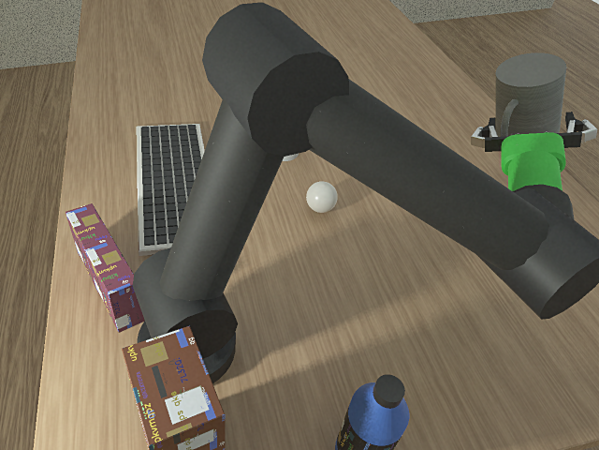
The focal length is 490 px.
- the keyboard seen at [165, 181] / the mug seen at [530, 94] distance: 61 centimeters
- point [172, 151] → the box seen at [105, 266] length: 37 centimeters
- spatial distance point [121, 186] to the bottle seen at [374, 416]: 63 centimeters
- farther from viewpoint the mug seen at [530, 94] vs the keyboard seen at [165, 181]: The keyboard
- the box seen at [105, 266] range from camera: 65 centimeters
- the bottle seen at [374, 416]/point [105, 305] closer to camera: The bottle seen at [374, 416]
